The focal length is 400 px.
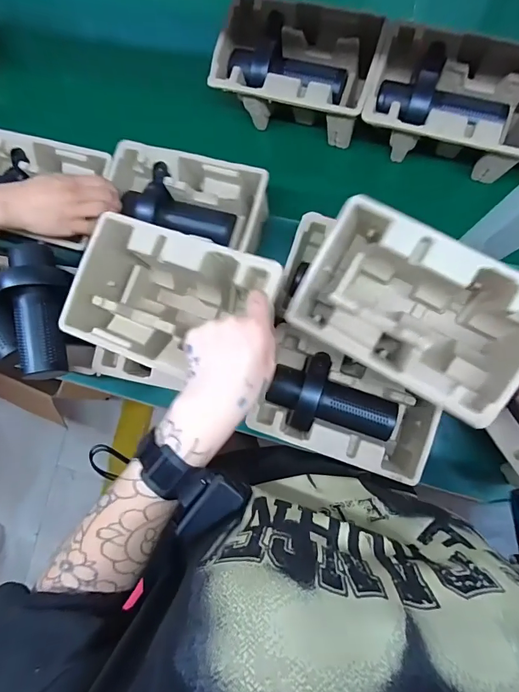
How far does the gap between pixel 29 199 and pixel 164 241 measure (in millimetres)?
223

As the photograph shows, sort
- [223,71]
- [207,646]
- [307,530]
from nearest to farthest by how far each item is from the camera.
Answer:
[207,646], [307,530], [223,71]

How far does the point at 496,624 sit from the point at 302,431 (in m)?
0.34

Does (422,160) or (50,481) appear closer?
(422,160)

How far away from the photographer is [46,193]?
51.4 cm

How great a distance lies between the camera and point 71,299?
0.45 meters

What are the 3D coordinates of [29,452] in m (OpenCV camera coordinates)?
(-0.879, 0.406, 1.519)

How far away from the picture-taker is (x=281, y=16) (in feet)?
1.83

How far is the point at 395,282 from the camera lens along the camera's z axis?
1.623 feet

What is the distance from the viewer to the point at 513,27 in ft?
2.38

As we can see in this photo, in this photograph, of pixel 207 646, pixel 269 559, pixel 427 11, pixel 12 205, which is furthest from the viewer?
pixel 427 11

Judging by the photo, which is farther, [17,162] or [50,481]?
[50,481]

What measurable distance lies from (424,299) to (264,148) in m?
0.40

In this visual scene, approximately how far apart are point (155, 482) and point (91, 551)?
2.80 inches

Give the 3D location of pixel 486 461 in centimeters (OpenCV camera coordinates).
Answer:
(33.0, 16.8, 57.9)

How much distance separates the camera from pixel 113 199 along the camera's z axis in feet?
1.80

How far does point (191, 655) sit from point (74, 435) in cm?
149.3

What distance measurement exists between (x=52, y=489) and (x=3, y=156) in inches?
51.42

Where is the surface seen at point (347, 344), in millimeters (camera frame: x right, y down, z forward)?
(90, -2, 411)

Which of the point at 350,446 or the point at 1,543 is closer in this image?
the point at 350,446

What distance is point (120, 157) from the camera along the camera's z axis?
573 mm

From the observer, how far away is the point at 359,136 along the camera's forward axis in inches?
24.45

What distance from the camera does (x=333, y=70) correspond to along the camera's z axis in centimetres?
56.9
